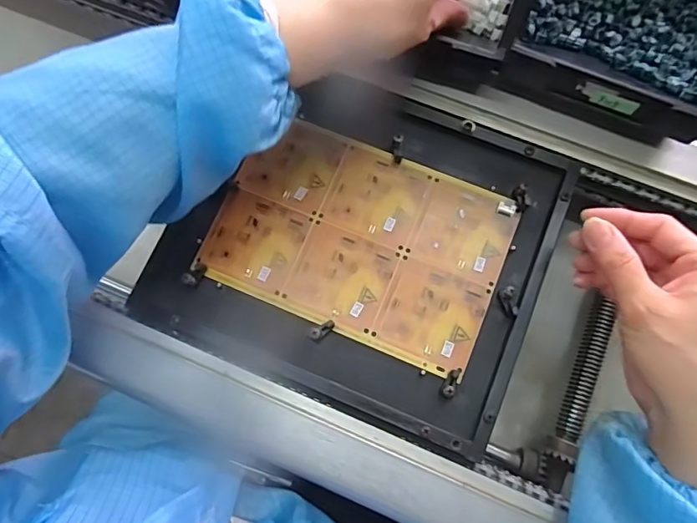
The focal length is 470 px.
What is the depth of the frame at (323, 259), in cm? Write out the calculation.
Opposite edges: (163, 230), (512, 376)
Physical size: about 28.2 cm
Apparent size = sqrt((512 - 163)^2 + (376 - 230)^2) = 378 px
Distance from the camera = focal length * physical size / apparent size = 470 * 28.2 / 378 = 35.1 cm
